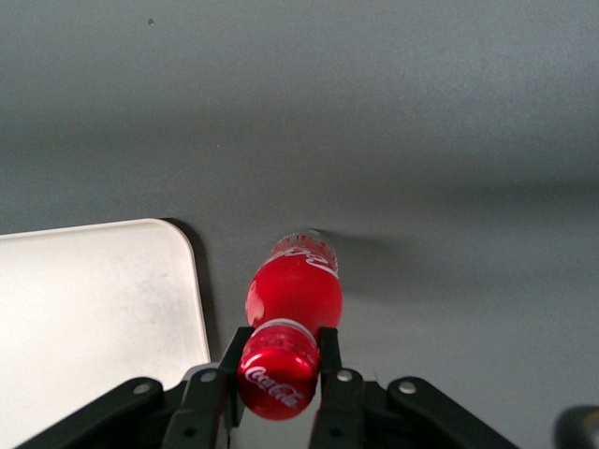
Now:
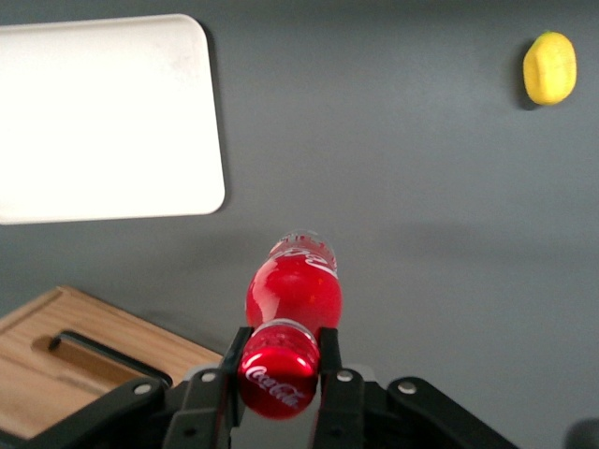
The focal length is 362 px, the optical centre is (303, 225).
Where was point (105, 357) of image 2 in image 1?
out of view
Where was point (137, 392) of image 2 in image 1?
on the gripper
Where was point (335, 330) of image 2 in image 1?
on the gripper
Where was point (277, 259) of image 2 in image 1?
moved
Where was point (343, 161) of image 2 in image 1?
hidden
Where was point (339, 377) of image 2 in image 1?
on the gripper
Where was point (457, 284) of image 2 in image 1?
out of view
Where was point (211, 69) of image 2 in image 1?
[203, 291]
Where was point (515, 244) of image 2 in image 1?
out of view
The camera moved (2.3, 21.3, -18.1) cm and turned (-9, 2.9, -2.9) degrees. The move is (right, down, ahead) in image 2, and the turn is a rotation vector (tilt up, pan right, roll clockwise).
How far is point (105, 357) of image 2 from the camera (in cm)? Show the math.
Same point in image 1: out of view, so can't triangulate
Depth by eye ≈ 48.2 cm
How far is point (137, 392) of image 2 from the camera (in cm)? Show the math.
Same point in image 1: it moves with the camera, so can't triangulate
Depth by eye ≈ 10.2 cm
